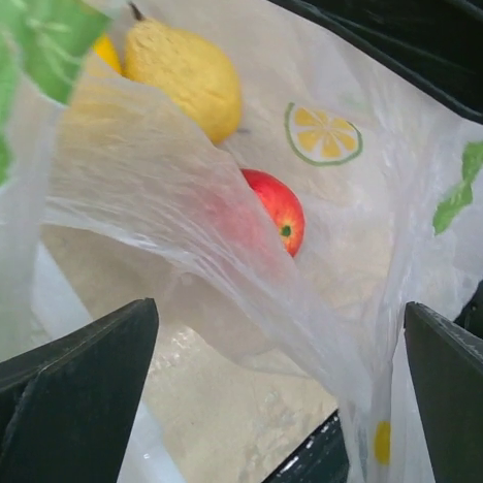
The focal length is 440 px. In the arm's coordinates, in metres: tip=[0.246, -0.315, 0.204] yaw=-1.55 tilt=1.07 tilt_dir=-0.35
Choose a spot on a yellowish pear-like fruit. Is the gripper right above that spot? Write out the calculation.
Yellowish pear-like fruit: at (174, 60)
Going straight down, the gripper lands at: (136, 299)
Offset right in the picture ~ -0.001 m
Offset up in the picture ~ 0.145 m
Picture right, in the arm's axes = (cos(yaw), sin(yaw)) = (cos(-1.55), sin(-1.55)) = (0.021, -1.000)
Picture up, in the arm's axes = (-sin(yaw), cos(yaw)) = (1.000, 0.021)
Move = offset right * picture right + offset up * picture up = -0.001 * (0.021, -1.000) + 0.145 * (1.000, 0.021) = (0.145, 0.004) m
Goal = tip + move = (0.246, -0.315) + (0.145, 0.004) = (0.391, -0.311) m
Distance to move = sqrt(0.145**2 + 0.004**2) = 0.145 m
Lined up (within 0.02 m)? 0.145 >= 0.02, so no
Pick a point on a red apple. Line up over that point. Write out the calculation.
Red apple: at (278, 198)
Going straight down, the gripper lands at: (136, 299)
Offset right in the picture ~ 0.082 m
Offset up in the picture ~ 0.072 m
Picture right, in the arm's axes = (cos(yaw), sin(yaw)) = (cos(-1.55), sin(-1.55)) = (0.021, -1.000)
Picture up, in the arm's axes = (-sin(yaw), cos(yaw)) = (1.000, 0.021)
Move = offset right * picture right + offset up * picture up = 0.082 * (0.021, -1.000) + 0.072 * (1.000, 0.021) = (0.074, -0.080) m
Goal = tip + move = (0.246, -0.315) + (0.074, -0.080) = (0.320, -0.395) m
Distance to move = sqrt(0.074**2 + (-0.080)**2) = 0.109 m
Lined up before moving (within 0.02 m)? 0.109 >= 0.02, so no
